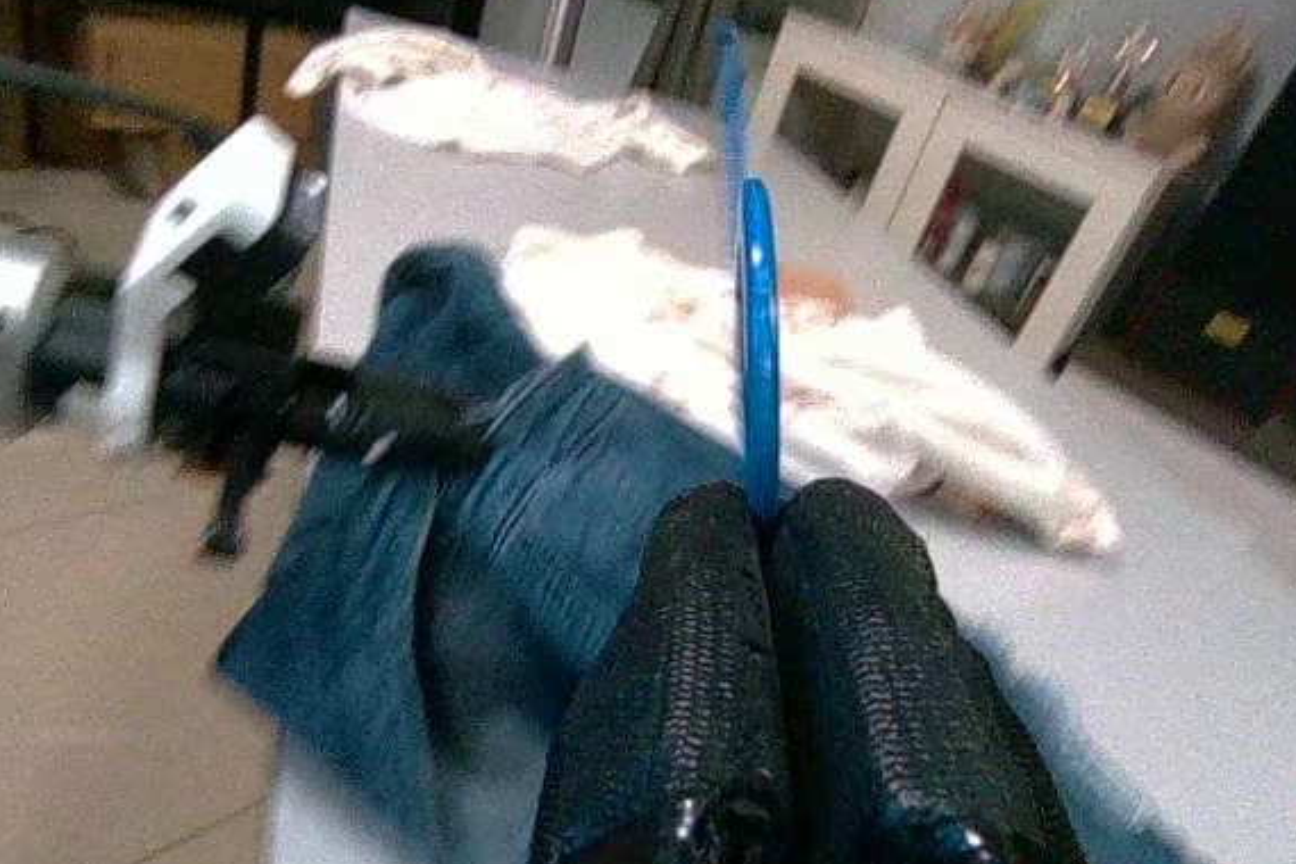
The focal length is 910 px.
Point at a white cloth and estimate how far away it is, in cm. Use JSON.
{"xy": [419, 85], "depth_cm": 100.1}
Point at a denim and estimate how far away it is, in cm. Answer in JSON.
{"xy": [428, 624], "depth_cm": 31.1}
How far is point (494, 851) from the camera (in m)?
0.286
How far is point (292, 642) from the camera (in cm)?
30.5
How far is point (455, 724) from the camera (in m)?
0.309
